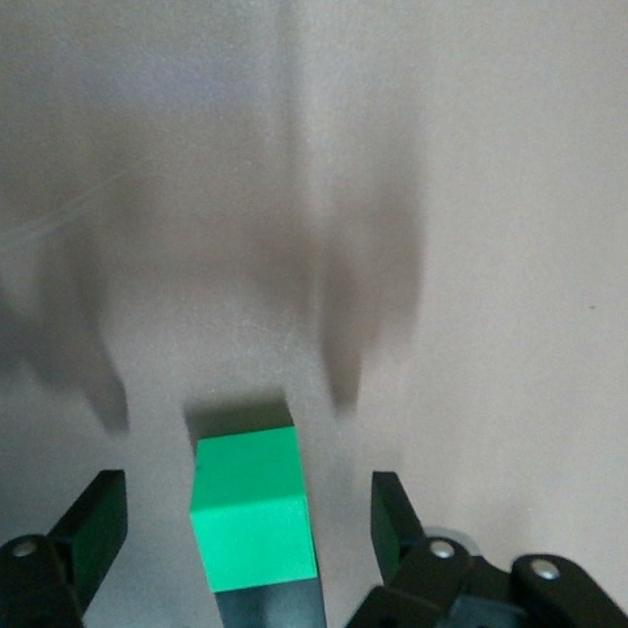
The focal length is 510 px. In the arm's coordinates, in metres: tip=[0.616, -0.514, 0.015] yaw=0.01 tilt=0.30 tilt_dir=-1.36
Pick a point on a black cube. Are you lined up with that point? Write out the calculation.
Black cube: at (271, 610)
Spot straight below the gripper: (249, 511)
Offset right in the picture ≈ 0.006 m
Offset up in the picture ≈ -0.021 m
Picture right, in the arm's axes = (cos(yaw), sin(yaw)) = (cos(0.01), sin(0.01)) = (1.000, 0.010)
Picture up, in the arm's axes = (-sin(yaw), cos(yaw)) = (-0.010, 1.000)
Move = offset right · picture right + offset up · picture up = 0.006 · (1.000, 0.010) + (-0.021) · (-0.010, 1.000) = (0.006, -0.021) m
New position = tip + move = (0.616, -0.514) + (0.006, -0.021) = (0.622, -0.535) m
Length of the move = √(0.006² + (-0.021)²) = 0.022 m
Lined up (within 0.02 m)? 0.022 ≥ 0.02, so no
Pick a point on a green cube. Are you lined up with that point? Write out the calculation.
Green cube: at (250, 508)
Spot straight below the gripper: (249, 511)
Offset right in the picture ≈ 0.001 m
Offset up in the picture ≈ 0.018 m
Picture right, in the arm's axes = (cos(yaw), sin(yaw)) = (cos(0.01), sin(0.01)) = (1.000, 0.010)
Picture up, in the arm's axes = (-sin(yaw), cos(yaw)) = (-0.010, 1.000)
Move = offset right · picture right + offset up · picture up = 0.001 · (1.000, 0.010) + 0.018 · (-0.010, 1.000) = (0.001, 0.018) m
New position = tip + move = (0.616, -0.514) + (0.001, 0.018) = (0.617, -0.496) m
Length of the move = √(0.001² + 0.018²) = 0.018 m
Lined up (within 0.02 m)? 0.018 < 0.02, so yes
